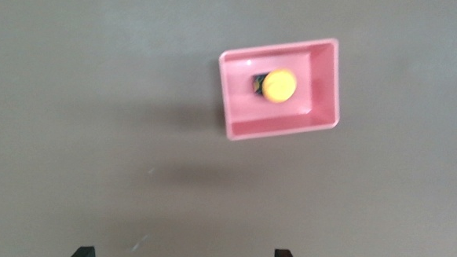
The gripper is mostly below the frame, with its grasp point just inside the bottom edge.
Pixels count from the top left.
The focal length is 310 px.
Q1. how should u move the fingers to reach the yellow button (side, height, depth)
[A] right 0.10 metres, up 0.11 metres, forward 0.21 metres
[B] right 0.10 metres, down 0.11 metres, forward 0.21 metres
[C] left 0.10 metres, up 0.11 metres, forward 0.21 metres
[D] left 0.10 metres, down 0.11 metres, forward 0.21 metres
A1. [A] right 0.10 metres, up 0.11 metres, forward 0.21 metres

